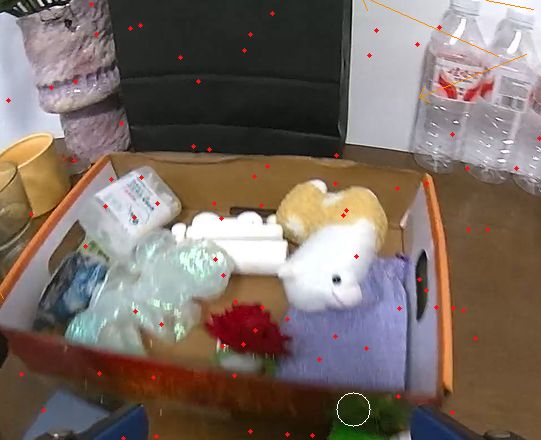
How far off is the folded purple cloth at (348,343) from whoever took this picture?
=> 293 mm
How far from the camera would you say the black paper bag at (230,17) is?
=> 386 mm
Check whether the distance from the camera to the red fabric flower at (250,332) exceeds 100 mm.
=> yes
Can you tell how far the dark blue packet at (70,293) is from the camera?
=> 313 mm
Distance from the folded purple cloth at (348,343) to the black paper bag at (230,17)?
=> 325 mm
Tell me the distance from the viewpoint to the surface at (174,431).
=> 260 mm
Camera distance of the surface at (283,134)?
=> 455 mm
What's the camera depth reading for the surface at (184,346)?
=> 301 mm
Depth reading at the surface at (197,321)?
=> 308 mm
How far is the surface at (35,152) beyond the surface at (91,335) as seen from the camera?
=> 210 mm
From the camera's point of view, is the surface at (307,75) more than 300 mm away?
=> yes
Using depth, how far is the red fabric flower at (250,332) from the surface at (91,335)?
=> 123 mm
